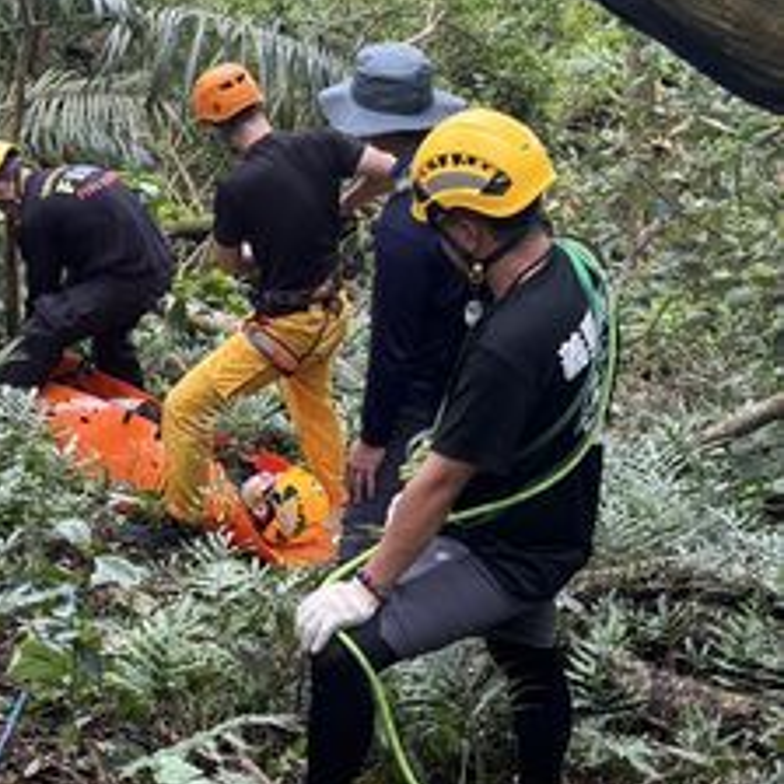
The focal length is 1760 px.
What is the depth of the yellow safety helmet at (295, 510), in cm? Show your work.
Opposite edges: (296, 465), (296, 542)
Real span ≈ 31.4 cm
Span in the image = 542 - 465 = 77 px
Distance = focal length * real span / span in the image = 1760 * 31.4 / 77 = 717.7 cm
